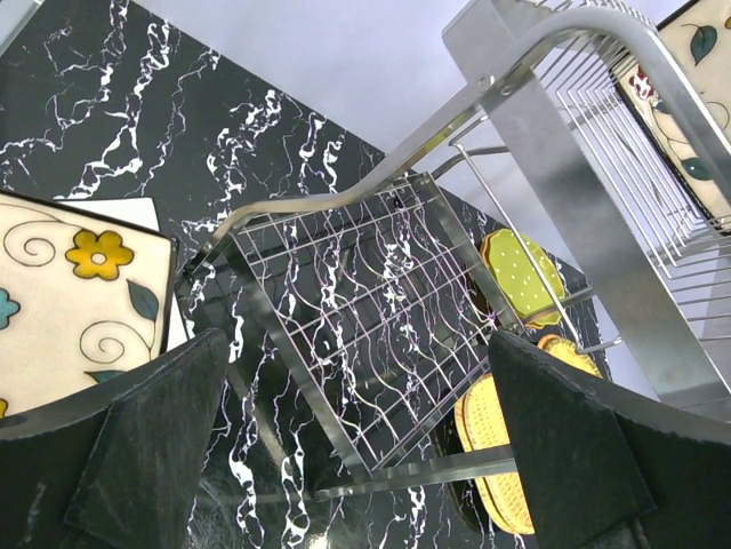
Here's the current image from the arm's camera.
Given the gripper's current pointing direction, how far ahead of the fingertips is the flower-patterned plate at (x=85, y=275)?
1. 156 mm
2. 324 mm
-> 1.
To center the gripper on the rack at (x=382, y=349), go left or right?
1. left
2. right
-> 2.
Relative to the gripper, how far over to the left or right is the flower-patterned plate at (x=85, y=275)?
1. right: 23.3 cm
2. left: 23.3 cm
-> 2.
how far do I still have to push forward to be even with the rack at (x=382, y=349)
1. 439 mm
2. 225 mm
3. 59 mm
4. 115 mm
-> 2.
